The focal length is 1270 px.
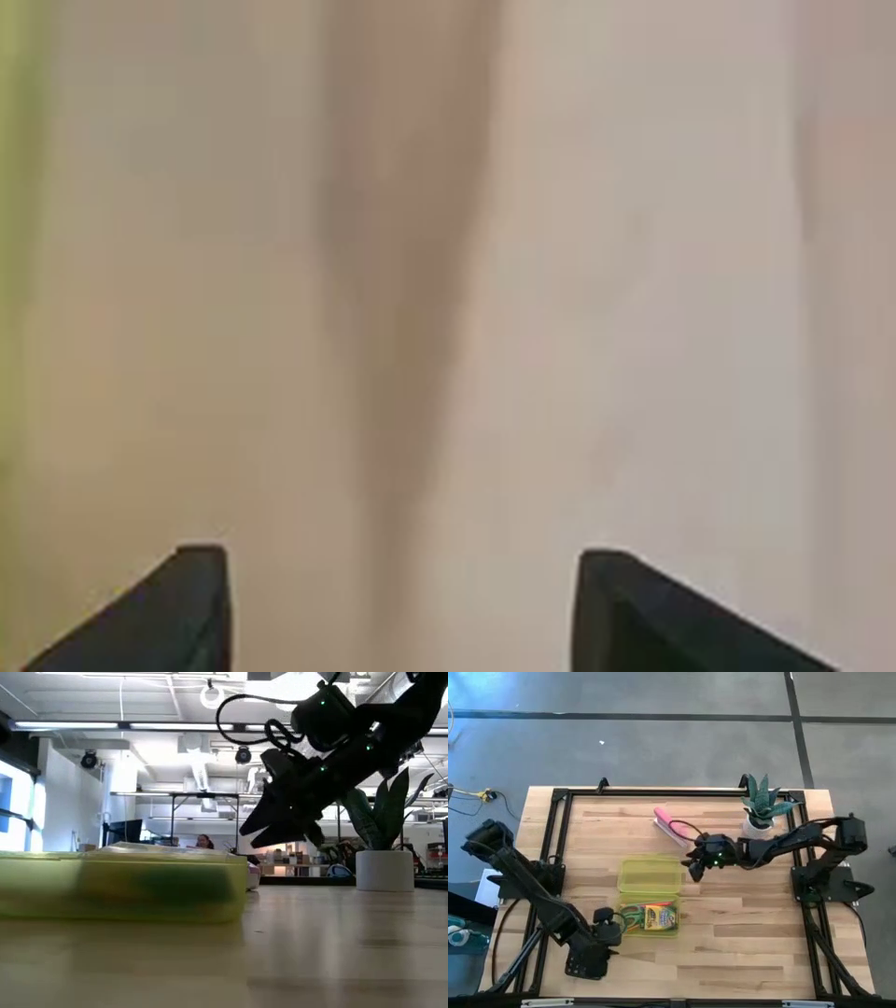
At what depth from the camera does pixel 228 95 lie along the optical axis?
213 mm

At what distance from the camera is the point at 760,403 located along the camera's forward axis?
0.759ft

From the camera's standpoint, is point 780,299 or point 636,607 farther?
point 780,299

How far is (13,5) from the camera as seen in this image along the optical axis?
0.670ft

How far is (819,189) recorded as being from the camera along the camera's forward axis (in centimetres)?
24.2

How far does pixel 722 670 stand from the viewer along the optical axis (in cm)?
8.2

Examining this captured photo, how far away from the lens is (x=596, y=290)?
0.23 meters

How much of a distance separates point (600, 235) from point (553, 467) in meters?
0.04

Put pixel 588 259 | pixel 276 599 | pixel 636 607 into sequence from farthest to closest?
pixel 588 259
pixel 276 599
pixel 636 607

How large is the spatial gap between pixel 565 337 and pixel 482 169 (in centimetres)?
3.2

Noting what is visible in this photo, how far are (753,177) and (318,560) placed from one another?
0.346ft

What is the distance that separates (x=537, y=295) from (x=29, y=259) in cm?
8.6

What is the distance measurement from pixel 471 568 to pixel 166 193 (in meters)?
0.08

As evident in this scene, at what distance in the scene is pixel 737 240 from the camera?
0.772 ft

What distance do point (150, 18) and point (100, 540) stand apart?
8.8 cm

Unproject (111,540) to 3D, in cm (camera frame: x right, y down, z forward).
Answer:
(-5.3, 3.3, 19.5)

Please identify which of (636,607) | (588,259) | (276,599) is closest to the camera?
(636,607)

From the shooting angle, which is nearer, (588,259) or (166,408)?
(166,408)

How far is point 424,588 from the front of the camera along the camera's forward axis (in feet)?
0.68

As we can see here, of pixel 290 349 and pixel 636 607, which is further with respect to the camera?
pixel 290 349

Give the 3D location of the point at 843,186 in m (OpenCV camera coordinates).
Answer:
(0.072, -0.027, 0.243)

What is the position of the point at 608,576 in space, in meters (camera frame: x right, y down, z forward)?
(0.012, 0.019, 0.100)

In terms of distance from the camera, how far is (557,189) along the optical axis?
0.23 m
